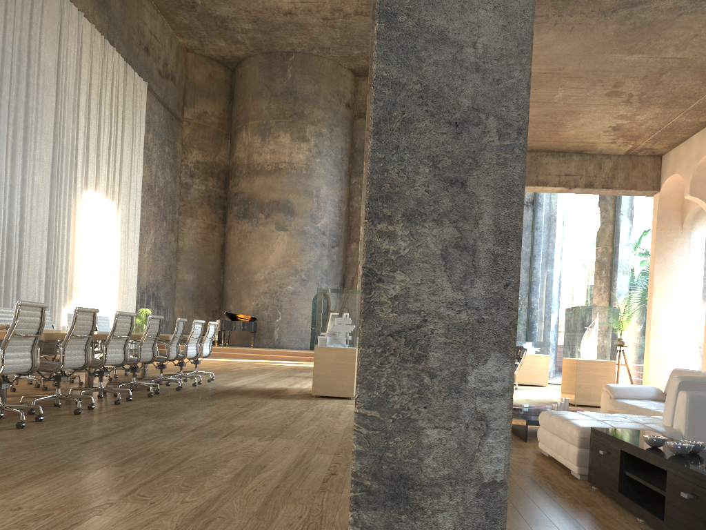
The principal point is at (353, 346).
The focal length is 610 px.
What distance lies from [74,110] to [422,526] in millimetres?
16497

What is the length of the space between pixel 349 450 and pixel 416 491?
2956 millimetres

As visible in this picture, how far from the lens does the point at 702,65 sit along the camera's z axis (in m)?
6.23

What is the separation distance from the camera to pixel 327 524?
2.77 meters

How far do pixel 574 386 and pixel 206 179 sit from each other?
61.5 feet

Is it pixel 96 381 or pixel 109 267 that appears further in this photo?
pixel 109 267

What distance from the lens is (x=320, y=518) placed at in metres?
2.85

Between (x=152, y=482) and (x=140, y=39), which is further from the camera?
(x=140, y=39)

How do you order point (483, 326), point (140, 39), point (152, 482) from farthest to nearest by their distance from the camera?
point (140, 39) > point (152, 482) > point (483, 326)

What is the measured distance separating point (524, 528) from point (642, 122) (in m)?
6.92

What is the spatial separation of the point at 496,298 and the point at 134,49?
20.6m

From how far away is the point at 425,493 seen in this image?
1722 mm

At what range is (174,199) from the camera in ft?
75.0

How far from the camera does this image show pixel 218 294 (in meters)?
24.8

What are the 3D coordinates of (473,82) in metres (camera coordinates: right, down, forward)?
(0.34, -0.74, 1.70)

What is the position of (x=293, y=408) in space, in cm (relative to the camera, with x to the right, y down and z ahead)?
(-71, 72, 717)

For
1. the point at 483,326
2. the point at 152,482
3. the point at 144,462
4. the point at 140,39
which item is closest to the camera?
the point at 483,326

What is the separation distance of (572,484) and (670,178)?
22.6 ft

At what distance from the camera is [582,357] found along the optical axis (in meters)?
31.0

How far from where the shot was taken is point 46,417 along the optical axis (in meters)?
5.46

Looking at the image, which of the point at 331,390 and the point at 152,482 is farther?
the point at 331,390

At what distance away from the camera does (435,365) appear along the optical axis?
5.63 feet

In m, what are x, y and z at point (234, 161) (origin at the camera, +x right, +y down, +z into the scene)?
(-4.73, -7.38, 24.09)
